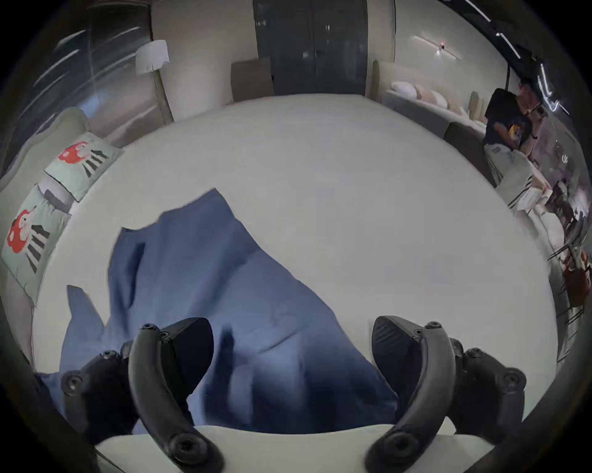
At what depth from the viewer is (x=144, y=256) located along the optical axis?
6.02 inches

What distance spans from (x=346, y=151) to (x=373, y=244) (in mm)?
198

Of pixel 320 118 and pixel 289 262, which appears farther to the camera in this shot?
pixel 320 118

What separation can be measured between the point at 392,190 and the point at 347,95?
0.92 metres

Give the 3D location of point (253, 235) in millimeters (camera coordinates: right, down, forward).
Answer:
(-41, -2, 169)

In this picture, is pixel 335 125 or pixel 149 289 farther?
pixel 335 125

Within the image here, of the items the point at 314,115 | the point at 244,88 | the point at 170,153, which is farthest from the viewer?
the point at 244,88

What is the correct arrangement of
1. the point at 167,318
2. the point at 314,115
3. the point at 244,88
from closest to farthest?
1. the point at 167,318
2. the point at 314,115
3. the point at 244,88

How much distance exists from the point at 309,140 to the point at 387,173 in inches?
6.44

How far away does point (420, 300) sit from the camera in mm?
118

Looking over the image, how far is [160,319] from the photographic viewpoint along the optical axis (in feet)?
0.50

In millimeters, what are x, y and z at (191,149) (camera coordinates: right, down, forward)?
(-255, -214, 344)

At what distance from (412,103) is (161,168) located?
2.19m

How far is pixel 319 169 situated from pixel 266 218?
0.12 m

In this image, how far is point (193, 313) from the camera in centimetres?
15.5

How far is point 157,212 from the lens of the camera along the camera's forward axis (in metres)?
0.21

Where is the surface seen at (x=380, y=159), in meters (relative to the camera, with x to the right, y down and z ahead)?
(0.143, -0.132, 0.255)

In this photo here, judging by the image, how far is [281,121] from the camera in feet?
1.31

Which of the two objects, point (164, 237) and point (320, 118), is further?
point (320, 118)

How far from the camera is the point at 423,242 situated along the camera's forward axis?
0.15m

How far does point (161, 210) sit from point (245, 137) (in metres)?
0.24

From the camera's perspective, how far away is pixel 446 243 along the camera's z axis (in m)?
0.15

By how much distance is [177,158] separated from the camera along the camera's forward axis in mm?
322
